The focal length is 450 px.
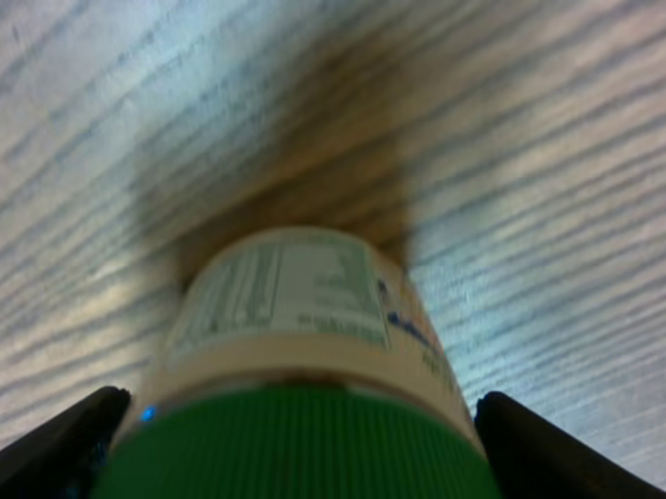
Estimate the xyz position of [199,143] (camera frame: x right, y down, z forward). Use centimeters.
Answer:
(-3.2, -2.6, 10.7)

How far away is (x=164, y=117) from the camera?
0.104 metres

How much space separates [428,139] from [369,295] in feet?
0.141

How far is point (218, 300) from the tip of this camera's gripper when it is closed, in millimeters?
30

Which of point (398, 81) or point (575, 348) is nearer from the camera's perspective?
point (398, 81)

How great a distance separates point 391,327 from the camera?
3.35 inches

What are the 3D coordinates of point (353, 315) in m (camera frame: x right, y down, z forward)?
(0.003, 0.012, 0.082)

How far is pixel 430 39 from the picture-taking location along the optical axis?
10.0 cm

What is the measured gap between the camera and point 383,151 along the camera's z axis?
0.110 m

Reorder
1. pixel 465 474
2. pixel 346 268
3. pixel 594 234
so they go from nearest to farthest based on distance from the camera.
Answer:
pixel 465 474, pixel 346 268, pixel 594 234

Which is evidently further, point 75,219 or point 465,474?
point 75,219

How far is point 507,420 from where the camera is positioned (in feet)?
0.272

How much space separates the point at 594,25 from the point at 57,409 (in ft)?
0.593

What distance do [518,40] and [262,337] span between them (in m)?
0.085

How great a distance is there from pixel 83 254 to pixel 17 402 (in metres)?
0.062

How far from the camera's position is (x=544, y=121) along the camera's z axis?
0.109 meters

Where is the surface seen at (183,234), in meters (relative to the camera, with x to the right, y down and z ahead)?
(-0.039, -0.004, 0.116)

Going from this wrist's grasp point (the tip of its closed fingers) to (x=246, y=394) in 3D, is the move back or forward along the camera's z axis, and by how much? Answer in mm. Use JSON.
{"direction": "back", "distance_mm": 31}

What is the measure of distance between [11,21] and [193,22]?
4.0 cm

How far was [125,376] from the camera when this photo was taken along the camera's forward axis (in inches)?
5.28

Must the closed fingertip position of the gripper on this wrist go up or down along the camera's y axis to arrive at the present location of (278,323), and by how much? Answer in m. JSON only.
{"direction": "up", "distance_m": 0.022}

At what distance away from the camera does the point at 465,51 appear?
101mm

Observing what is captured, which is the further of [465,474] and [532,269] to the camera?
[532,269]

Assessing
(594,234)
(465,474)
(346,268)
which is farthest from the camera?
(594,234)

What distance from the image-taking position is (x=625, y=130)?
111 mm

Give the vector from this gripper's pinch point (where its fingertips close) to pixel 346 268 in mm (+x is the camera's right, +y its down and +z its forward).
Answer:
(8, -30, 3)
